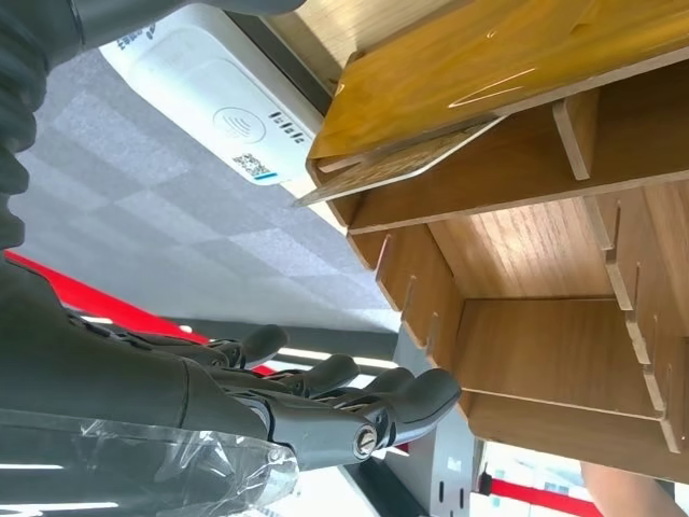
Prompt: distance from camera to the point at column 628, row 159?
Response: Somewhere near 12.8 cm.

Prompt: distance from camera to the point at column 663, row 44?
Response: Approximately 10.4 cm.

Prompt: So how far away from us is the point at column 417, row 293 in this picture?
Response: The camera is 23.1 cm from the point at column 417, row 293.

